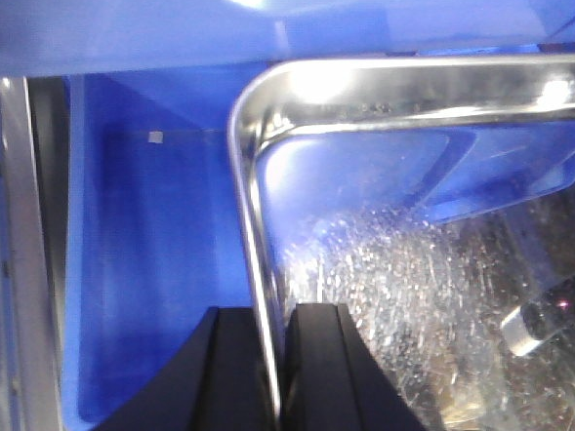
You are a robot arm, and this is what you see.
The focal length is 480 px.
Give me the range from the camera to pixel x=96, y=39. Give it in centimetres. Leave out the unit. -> 14.0
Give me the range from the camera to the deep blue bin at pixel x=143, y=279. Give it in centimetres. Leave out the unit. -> 63.9
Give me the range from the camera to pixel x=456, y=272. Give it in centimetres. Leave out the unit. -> 18.4
